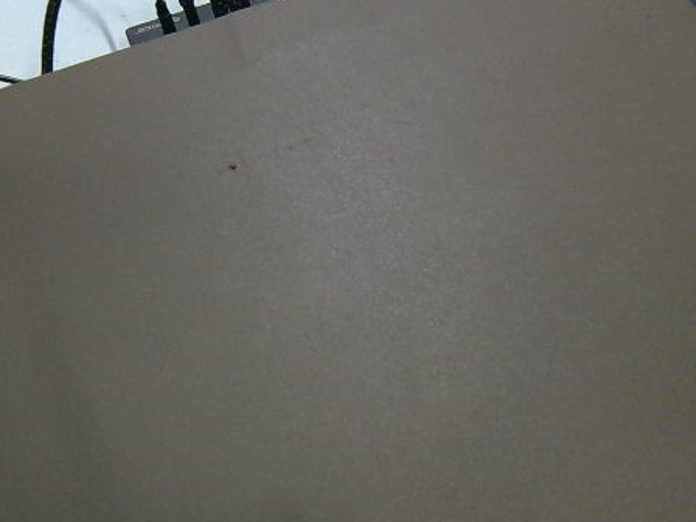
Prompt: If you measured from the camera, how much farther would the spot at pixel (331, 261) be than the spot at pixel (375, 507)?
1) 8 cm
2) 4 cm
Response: 2

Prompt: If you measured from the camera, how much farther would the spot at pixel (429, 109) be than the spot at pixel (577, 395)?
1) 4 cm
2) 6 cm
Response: 2

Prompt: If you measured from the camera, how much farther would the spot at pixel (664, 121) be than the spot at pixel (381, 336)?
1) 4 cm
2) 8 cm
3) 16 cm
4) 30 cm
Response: 1

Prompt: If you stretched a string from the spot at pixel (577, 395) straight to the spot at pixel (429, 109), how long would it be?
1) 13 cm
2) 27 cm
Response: 1

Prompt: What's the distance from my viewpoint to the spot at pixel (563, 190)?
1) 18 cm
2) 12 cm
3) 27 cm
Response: 3

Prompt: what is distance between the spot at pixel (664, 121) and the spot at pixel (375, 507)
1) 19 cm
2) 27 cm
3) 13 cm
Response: 1

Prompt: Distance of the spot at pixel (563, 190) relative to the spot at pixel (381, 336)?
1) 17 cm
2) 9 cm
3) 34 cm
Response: 2

